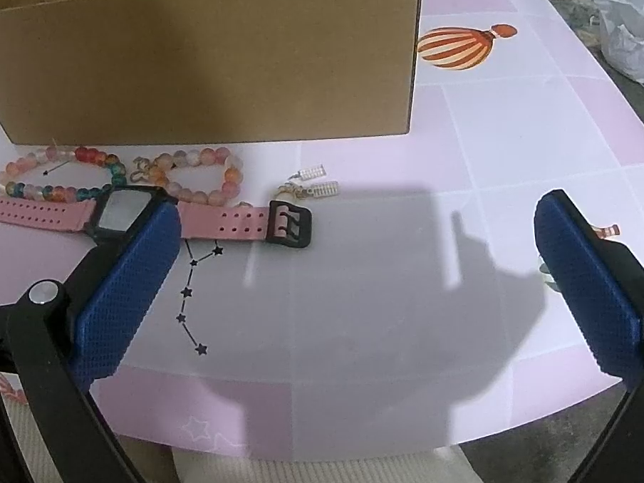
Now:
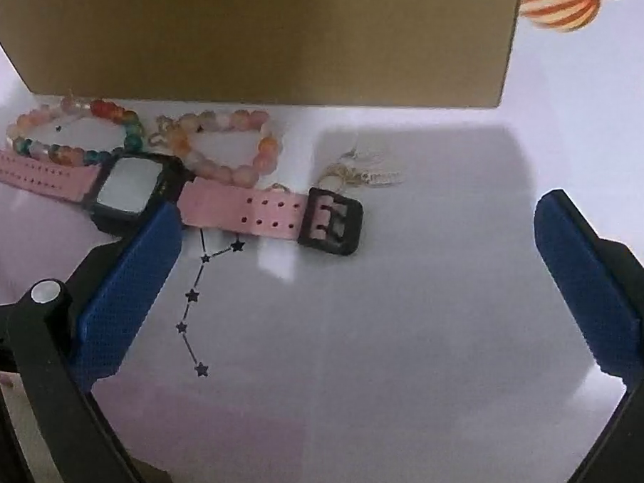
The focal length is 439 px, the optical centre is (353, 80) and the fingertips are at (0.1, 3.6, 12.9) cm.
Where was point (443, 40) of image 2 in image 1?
[359, 86]
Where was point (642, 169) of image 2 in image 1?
[532, 171]
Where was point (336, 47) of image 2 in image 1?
[276, 96]
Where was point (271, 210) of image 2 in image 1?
[242, 220]
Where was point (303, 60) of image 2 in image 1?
[251, 107]
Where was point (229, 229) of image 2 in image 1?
[210, 237]
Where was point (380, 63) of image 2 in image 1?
[312, 107]
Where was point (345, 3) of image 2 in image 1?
[283, 62]
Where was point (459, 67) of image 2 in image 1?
[373, 106]
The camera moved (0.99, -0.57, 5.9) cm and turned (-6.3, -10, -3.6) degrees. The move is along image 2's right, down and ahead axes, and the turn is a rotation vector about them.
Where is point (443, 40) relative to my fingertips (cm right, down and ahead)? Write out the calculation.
In image 1: (359, 86)
Lens distortion: small
Corrected for the turn = (359, 86) rotated by (6.3, 10, 3.6) degrees = (438, 40)
Parallax in x = 438 - 443 = -5 px, too small to triangulate
Estimated depth: about 17.7 cm
Right of the camera = (x - centre x) * depth / focal length = (443 - 353) * 17.7 / 439 = 3.6 cm
Down from the camera = (y - centre y) * depth / focal length = (40 - 80) * 17.7 / 439 = -1.6 cm
Offset = (right, down, depth) - fingertips = (3.6, -1.6, 17.7) - (0.1, 3.6, 12.9) = (3.5, -5.2, 4.8) cm
Would the fingertips close on that exact spot? no
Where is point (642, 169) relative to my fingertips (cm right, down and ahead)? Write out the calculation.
In image 1: (532, 171)
Lens distortion: too large to triangulate
Estimated depth: about 16.8 cm
Right of the camera: about 13.4 cm
Down from the camera: about 4.1 cm
Offset = (right, down, depth) - fingertips = (13.4, 4.1, 16.8) - (0.1, 3.6, 12.9) = (13.3, 0.5, 3.9) cm
Would the fingertips close on that exact spot? no
